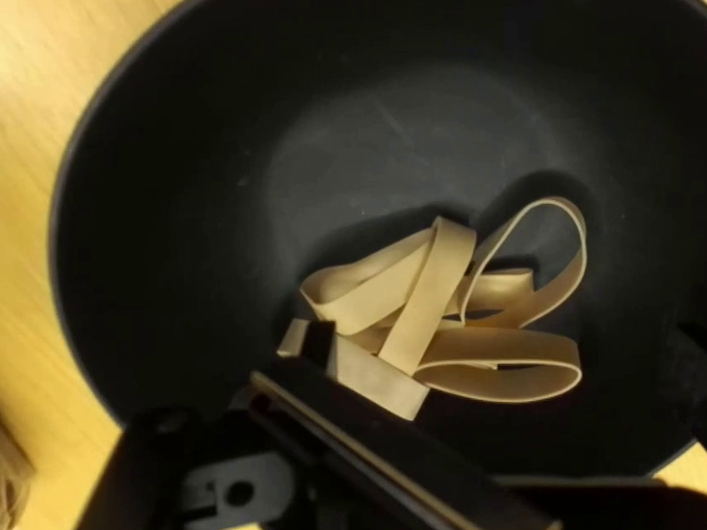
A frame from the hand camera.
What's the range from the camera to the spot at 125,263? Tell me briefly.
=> That's 0.162 m.
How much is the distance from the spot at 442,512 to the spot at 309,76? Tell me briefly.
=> It comes to 0.120 m.
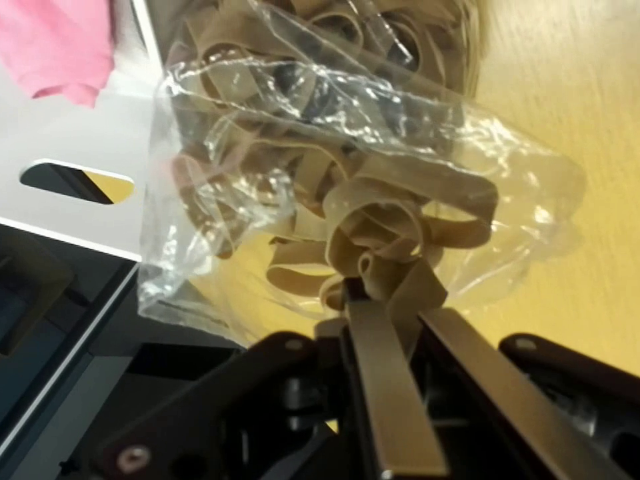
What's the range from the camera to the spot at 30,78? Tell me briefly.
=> That's 0.279 m.
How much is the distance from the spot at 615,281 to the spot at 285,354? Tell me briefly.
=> It comes to 0.381 m.
